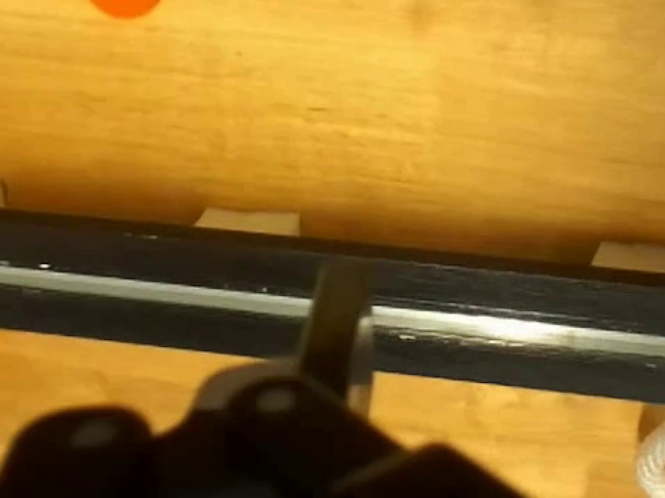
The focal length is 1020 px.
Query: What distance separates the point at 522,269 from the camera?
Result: 461 millimeters
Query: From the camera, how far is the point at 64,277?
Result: 537 millimeters
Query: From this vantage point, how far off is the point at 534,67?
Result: 466 millimeters
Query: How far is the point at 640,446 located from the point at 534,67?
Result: 211 millimeters
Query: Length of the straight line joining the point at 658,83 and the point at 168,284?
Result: 257 millimeters
